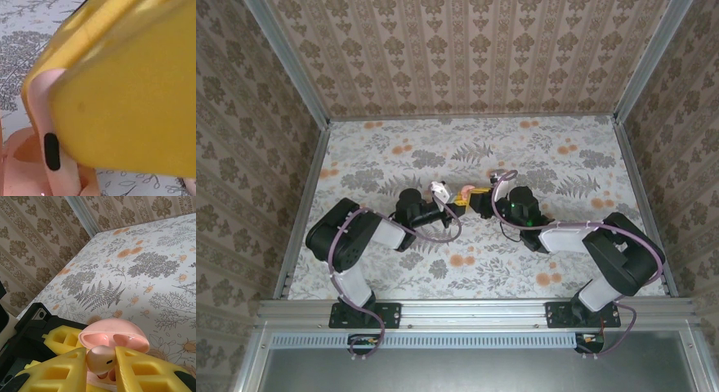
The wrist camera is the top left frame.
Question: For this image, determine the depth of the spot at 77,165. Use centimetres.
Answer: 7.9 cm

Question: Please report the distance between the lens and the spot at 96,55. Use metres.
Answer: 0.063 m

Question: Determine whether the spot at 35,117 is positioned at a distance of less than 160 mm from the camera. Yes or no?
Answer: yes

